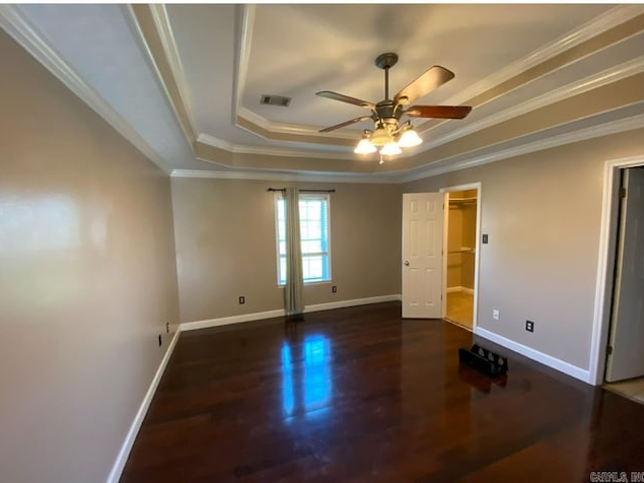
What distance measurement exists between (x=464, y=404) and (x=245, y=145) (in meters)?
3.72

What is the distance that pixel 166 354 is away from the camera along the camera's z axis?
3350mm

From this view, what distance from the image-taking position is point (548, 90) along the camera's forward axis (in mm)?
2377

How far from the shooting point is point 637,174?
2.59 meters

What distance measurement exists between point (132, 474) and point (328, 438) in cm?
128

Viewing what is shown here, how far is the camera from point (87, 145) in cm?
167

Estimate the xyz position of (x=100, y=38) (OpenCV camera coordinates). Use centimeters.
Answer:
(-92, -85, 121)

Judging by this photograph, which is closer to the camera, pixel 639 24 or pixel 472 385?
pixel 639 24

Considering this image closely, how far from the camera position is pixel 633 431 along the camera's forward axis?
2132 mm

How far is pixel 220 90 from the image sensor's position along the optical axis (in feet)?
7.36

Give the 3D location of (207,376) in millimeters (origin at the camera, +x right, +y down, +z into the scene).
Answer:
(-1187, 1401, 3009)

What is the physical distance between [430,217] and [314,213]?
74.3 inches

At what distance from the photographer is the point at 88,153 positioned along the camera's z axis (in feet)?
5.50

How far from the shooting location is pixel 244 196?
4.49 meters

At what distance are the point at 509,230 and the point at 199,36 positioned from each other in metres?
3.63

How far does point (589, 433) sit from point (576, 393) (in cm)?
61

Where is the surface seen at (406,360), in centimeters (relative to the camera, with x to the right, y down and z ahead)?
(94, 134, 327)

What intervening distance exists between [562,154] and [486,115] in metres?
0.86

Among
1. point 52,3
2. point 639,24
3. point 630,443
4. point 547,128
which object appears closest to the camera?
point 52,3

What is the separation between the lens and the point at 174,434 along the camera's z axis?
2.19 meters

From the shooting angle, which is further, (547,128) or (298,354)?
(298,354)

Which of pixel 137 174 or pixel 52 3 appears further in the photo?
pixel 137 174

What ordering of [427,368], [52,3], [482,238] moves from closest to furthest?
[52,3] → [427,368] → [482,238]
